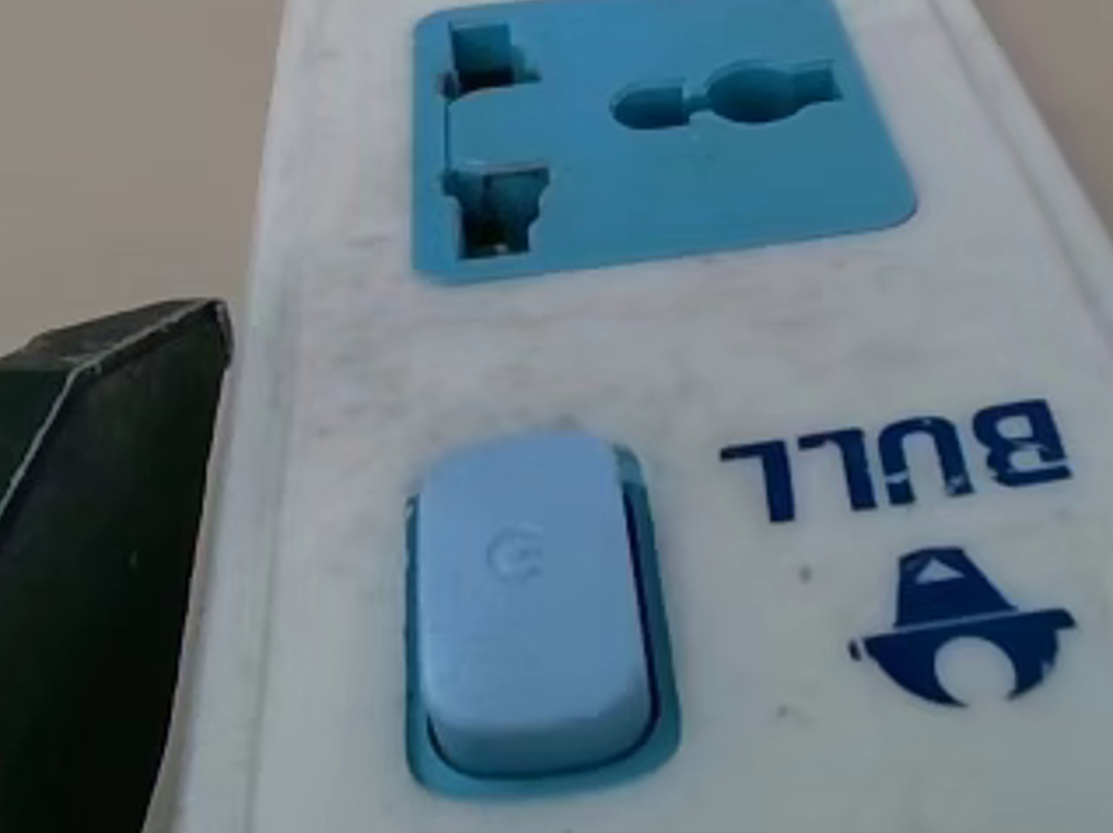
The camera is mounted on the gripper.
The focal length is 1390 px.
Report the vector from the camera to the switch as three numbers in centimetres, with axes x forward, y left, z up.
(6.5, 0.0, -2.1)

